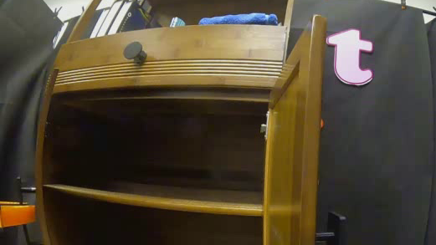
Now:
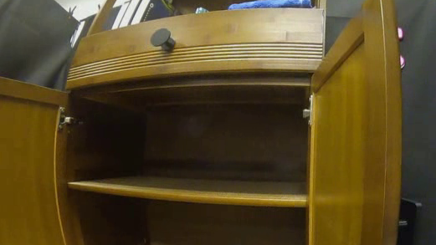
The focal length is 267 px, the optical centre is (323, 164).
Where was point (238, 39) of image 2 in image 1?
[204, 54]
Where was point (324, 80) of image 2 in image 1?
[277, 98]
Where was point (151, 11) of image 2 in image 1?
[128, 20]
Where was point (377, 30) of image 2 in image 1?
[306, 60]
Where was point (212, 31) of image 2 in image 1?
[181, 45]
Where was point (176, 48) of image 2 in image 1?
[147, 61]
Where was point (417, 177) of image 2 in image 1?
[380, 188]
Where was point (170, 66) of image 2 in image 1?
[141, 78]
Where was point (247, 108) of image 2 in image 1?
[214, 118]
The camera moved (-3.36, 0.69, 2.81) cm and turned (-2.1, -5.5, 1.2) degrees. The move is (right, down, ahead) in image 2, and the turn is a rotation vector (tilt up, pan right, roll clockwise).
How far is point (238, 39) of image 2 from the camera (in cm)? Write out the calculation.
In image 1: (204, 54)
Lens distortion: too large to triangulate
Depth by eye ≈ 40.5 cm
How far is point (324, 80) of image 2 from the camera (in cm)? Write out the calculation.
In image 1: (277, 98)
Lens distortion: too large to triangulate
Depth by eye ≈ 33.3 cm
